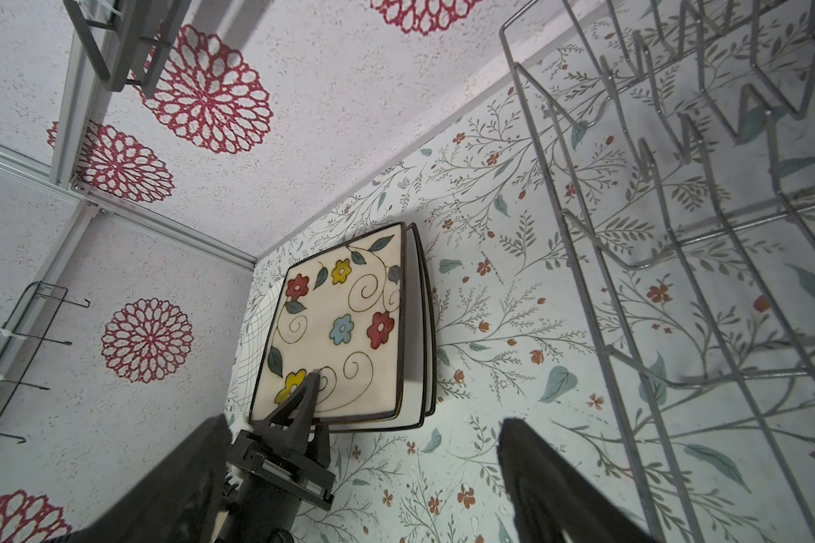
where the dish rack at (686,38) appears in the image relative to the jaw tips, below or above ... above
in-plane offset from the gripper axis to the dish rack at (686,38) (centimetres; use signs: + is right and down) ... [29, -12]
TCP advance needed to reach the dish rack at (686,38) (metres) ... 0.27
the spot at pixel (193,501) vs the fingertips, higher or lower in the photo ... lower
